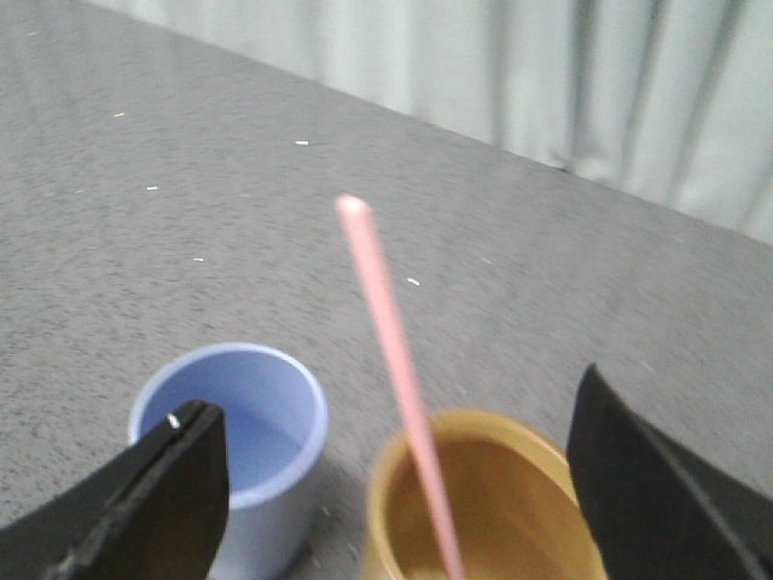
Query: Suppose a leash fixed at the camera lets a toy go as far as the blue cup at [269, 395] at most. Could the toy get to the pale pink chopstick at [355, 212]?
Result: Yes
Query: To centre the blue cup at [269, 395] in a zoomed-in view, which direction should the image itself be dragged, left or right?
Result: Right
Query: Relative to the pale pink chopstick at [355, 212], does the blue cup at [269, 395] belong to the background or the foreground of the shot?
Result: The background
